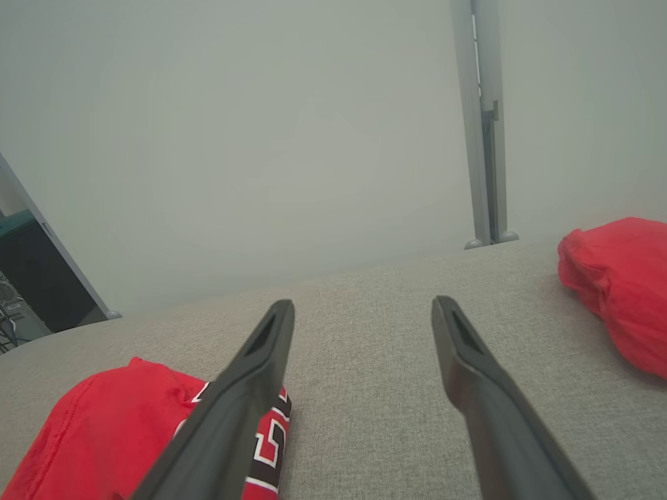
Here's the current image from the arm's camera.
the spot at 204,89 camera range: 67.1 centimeters
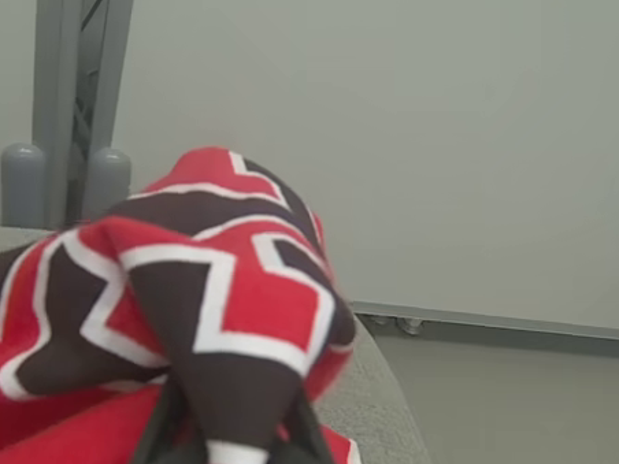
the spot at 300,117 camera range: 61.9 centimeters
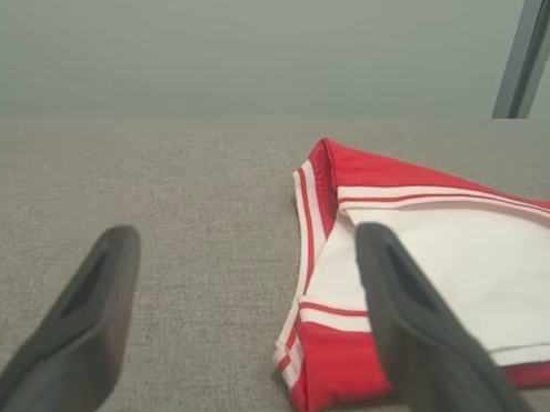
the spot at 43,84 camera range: 75.8 centimeters
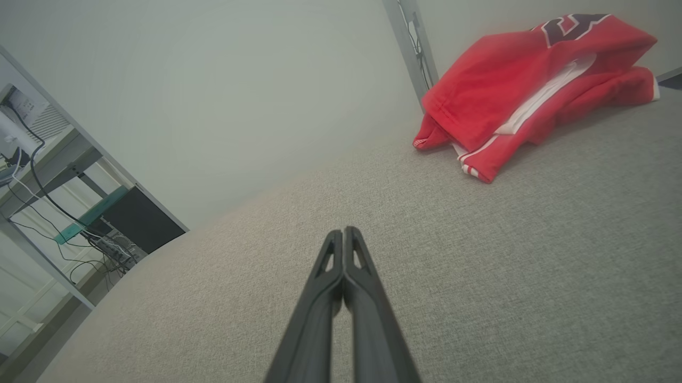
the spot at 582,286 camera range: 16.1 centimeters
